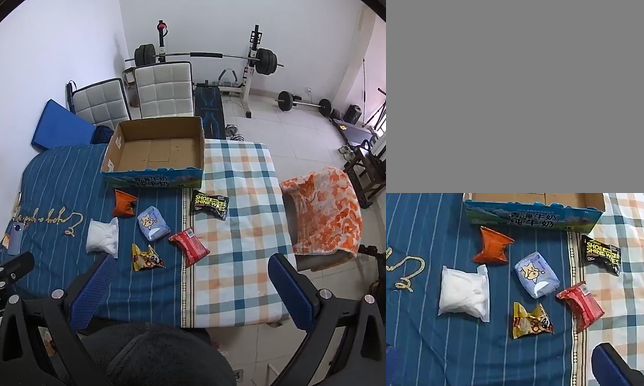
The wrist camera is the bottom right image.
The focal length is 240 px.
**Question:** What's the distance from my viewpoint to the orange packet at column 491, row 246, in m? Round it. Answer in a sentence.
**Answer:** Relative to the camera, the orange packet at column 491, row 246 sits at a depth of 0.53 meters.

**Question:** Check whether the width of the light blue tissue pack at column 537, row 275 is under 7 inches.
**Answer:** yep

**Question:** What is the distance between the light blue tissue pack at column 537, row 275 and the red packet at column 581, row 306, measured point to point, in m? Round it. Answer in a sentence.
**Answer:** As the crow flies, the light blue tissue pack at column 537, row 275 to the red packet at column 581, row 306 is 0.12 meters.

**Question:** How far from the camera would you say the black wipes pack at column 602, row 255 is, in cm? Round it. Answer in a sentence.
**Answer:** The distance from the camera to the black wipes pack at column 602, row 255 is 54 centimeters.

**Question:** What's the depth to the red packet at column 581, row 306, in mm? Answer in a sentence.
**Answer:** The red packet at column 581, row 306 appears at a camera distance of 491 millimeters.

